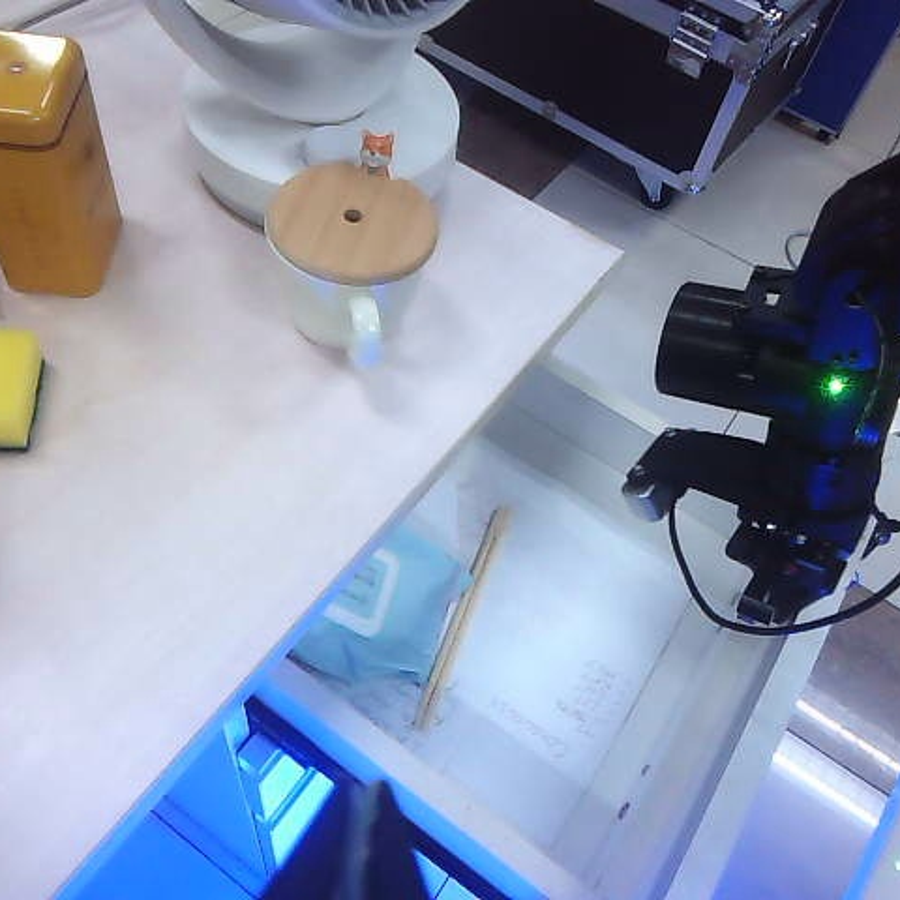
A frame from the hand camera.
> How far does the TCP still need to travel forward to reach the level of the drawer seen at (730, 752)? Don't use digits.
Twenty-eight centimetres
> Does reaching the drawer seen at (730, 752) mean moving the hand left or right?
Right
